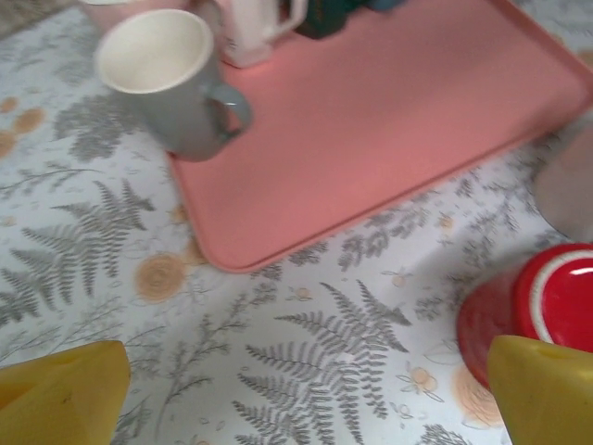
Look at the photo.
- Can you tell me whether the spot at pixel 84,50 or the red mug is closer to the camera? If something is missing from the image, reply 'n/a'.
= red mug
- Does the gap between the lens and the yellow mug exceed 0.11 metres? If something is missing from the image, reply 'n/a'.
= n/a
